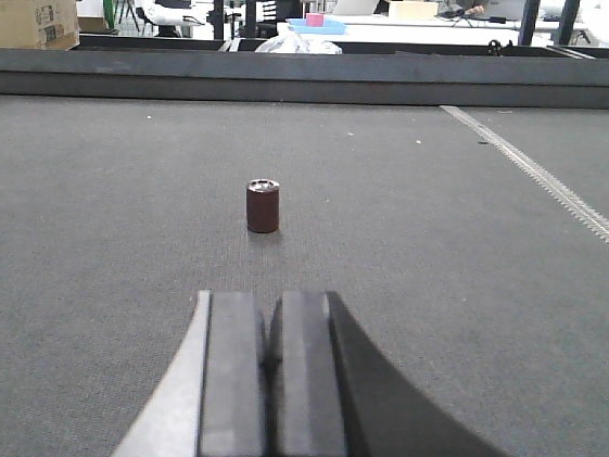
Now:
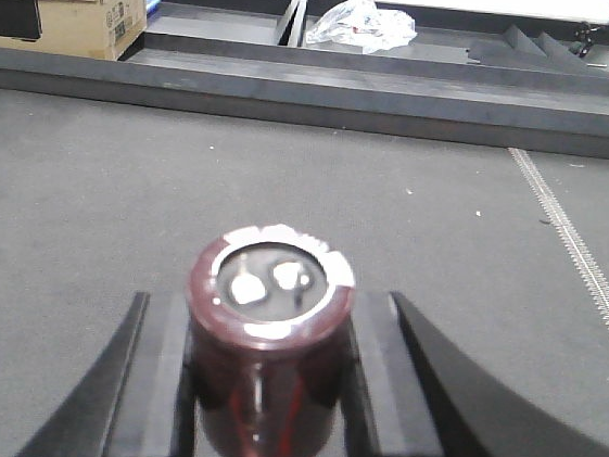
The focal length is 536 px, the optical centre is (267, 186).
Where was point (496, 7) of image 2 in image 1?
[415, 40]
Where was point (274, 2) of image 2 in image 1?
[207, 44]
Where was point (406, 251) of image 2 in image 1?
[352, 168]
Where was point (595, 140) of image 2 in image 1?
[518, 89]
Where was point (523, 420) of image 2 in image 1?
on the gripper
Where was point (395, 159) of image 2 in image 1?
[334, 116]
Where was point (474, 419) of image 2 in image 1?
on the gripper
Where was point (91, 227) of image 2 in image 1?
[19, 169]
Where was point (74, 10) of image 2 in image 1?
[0, 2]
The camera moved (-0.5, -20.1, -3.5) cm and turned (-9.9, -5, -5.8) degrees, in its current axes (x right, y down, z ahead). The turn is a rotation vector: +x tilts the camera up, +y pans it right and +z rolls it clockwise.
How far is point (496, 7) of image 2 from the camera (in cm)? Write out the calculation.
Match in image 1: (415, 40)
Lens distortion: small
With the camera's turn undone = (415, 40) rotated by (9.9, 5, 5.8) degrees = (499, -52)
Shift in y = -52 - 7 = -59 px
Pixels from centre = -52 - 186 = -238 px
Depth = (focal length * move down - pixels from centre * move ahead) / shift = (536 * (-20.1) - (-238) * (-3.5)) / (-59) = (-10773.6 - 833) / (-59) = -11606.6 / (-59) = 196.7 cm
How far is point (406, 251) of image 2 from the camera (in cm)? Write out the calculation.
Match in image 1: (352, 168)
Lens distortion: small
With the camera's turn undone = (352, 168) rotated by (9.9, 5, 5.8) degrees = (409, 84)
Shift in y = 84 - 251 = -167 px
Pixels from centre = 84 - 186 = -102 px
Depth = (focal length * move down - pixels from centre * move ahead) / shift = (536 * (-20.1) - (-102) * (-3.5)) / (-167) = (-10773.6 - 357) / (-167) = -11130.6 / (-167) = 66.7 cm
